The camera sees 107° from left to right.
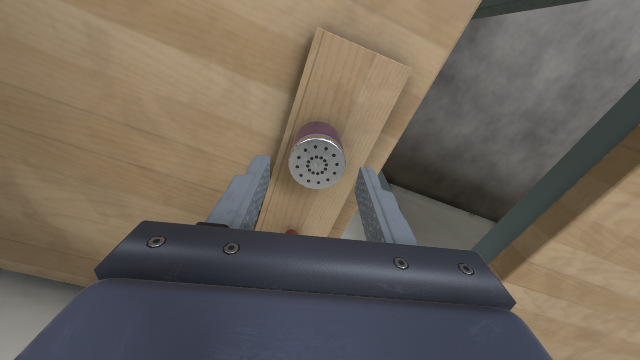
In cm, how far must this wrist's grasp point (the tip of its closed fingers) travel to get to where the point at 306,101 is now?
7.0

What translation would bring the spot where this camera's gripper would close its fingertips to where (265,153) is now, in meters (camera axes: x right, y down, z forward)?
(-0.051, -0.023, 0.077)

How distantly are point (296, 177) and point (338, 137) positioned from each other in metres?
0.048

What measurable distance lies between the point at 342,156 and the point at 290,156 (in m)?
0.038

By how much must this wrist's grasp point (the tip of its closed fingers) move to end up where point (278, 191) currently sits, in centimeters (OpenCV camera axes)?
(-3.8, 1.6, 7.8)

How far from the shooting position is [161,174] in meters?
0.252

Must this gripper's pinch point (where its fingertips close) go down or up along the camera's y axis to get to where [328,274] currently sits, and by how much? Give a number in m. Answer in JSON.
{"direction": "down", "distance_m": 0.030}

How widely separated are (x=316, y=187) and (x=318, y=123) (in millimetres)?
54

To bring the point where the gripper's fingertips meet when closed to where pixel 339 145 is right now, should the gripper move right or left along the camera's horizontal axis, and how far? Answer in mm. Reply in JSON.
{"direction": "right", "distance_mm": 19}

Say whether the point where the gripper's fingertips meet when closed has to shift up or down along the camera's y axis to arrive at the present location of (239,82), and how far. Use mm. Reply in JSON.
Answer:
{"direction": "up", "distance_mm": 81}

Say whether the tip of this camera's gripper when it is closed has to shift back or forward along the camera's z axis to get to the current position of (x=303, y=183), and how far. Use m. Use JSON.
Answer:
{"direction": "forward", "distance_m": 0.023}

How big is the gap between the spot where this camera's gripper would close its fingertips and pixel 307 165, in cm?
1.8

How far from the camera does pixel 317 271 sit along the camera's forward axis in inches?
2.58

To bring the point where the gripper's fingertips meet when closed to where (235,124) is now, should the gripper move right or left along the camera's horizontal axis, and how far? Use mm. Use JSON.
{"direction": "left", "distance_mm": 76}

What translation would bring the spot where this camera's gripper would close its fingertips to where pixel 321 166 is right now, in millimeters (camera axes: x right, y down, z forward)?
(5, -6, 16)

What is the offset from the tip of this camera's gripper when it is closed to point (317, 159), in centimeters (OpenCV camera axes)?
(0.2, -1.1, 1.3)

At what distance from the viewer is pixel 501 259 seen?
353 mm

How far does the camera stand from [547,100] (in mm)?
1002

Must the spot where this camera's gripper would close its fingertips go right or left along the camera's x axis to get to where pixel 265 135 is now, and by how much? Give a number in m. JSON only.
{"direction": "left", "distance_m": 0.049}

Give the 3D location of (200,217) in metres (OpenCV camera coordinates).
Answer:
(-0.141, 0.044, 0.280)
